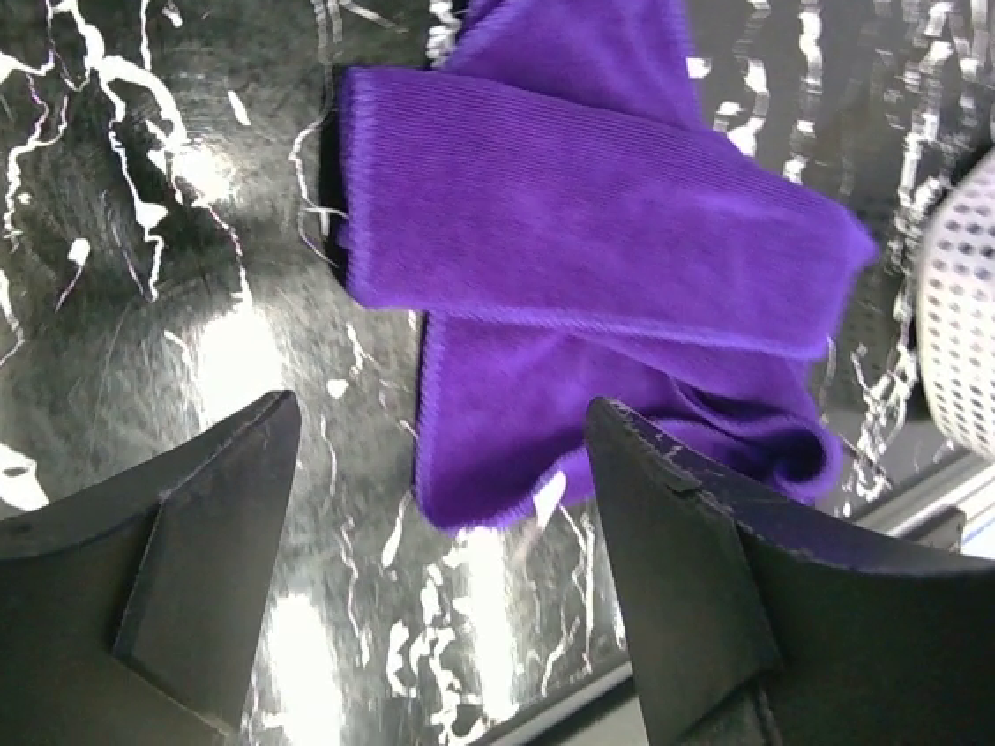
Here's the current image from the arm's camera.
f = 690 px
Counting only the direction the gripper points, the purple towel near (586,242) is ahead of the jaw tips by 10 centimetres.
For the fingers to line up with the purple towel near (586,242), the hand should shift 5 centimetres right.
